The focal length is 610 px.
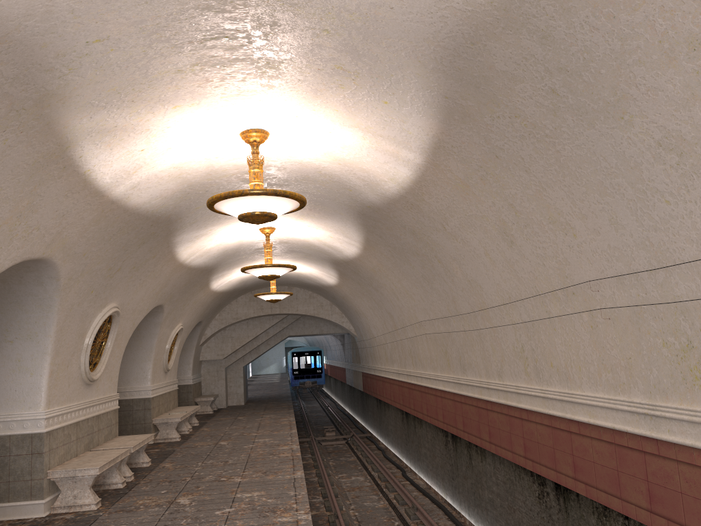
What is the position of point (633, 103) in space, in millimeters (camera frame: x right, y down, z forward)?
(1585, -895, 3400)

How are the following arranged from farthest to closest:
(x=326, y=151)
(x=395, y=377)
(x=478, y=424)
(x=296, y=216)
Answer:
(x=395, y=377), (x=296, y=216), (x=478, y=424), (x=326, y=151)

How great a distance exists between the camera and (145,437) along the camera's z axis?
10.1 metres

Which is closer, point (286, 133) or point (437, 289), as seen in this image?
point (286, 133)

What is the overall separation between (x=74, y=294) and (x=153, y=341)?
596 centimetres

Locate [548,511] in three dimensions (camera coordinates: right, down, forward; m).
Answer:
(2.14, 2.68, 6.57)

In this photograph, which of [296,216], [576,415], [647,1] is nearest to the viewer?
[647,1]

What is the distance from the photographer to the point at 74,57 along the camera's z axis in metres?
4.02

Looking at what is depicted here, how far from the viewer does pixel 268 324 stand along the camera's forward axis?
21.1 metres

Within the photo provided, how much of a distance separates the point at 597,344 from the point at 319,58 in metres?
3.26

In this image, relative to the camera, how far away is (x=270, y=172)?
765cm

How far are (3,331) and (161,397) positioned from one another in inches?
295

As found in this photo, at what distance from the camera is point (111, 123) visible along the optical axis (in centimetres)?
509

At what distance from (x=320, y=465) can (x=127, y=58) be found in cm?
1189

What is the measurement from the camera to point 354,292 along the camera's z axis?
15380mm

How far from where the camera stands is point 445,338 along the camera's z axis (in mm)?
9720

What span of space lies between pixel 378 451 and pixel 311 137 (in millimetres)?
12016

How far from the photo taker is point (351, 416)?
1003 inches

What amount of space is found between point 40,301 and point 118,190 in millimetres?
1809

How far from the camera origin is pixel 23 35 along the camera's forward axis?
358 cm

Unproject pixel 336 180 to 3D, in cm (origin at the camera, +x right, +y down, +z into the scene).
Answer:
(-18, -104, 768)

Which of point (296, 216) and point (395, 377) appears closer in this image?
point (296, 216)
